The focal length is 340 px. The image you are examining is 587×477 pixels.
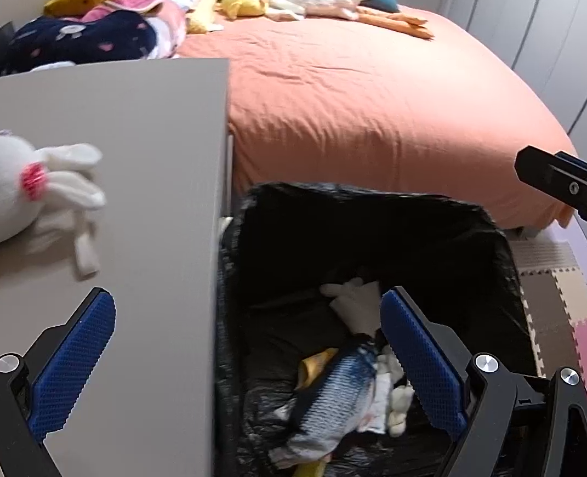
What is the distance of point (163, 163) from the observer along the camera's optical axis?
0.262 metres

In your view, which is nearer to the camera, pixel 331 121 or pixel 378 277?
pixel 378 277

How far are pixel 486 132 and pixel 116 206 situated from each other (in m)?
1.116

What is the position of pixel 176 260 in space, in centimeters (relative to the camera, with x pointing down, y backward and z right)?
(1.5, -21.3, -7.6)

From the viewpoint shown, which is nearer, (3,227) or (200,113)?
(3,227)

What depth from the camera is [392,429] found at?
1.317 feet

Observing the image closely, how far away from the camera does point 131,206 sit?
0.762 ft

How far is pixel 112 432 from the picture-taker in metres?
0.142

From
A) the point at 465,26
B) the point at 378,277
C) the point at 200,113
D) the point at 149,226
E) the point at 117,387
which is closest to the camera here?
the point at 117,387

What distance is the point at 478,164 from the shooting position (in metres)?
0.959

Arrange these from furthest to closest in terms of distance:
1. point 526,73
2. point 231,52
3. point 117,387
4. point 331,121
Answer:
point 526,73
point 231,52
point 331,121
point 117,387

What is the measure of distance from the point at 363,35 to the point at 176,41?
0.838 meters

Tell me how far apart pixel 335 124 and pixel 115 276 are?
76.6cm

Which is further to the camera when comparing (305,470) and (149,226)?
(305,470)

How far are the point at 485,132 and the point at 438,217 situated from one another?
0.779 m

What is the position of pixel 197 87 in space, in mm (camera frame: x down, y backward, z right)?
(-167, -337, -104)

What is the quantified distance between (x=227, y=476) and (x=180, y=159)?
0.263 metres

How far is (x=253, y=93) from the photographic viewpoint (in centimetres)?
85.0

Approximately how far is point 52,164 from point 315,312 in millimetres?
412

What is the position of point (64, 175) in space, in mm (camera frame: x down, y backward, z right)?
(-40, -183, -150)

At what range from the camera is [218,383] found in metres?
0.246

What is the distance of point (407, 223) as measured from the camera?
414 millimetres

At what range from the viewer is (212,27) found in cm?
109.7
